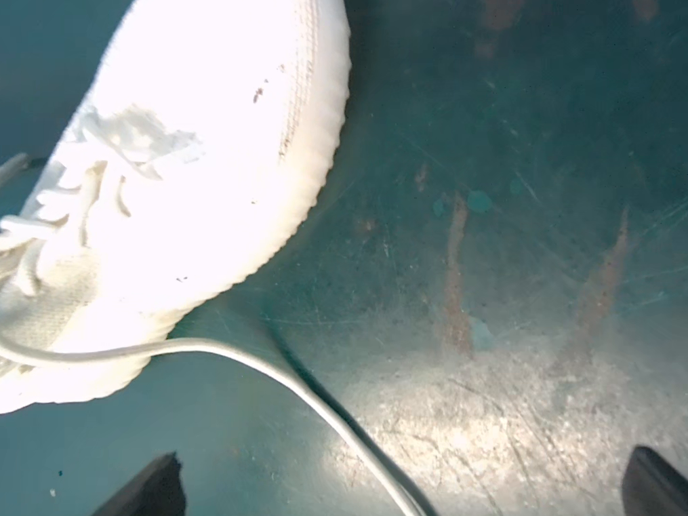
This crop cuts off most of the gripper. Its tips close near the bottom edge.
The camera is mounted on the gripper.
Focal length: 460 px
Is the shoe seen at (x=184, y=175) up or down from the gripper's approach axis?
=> It's up.
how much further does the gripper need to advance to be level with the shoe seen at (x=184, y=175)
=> Around 3.6 inches to go.
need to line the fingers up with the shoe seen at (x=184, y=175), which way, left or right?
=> For the shoe seen at (x=184, y=175), it's left.
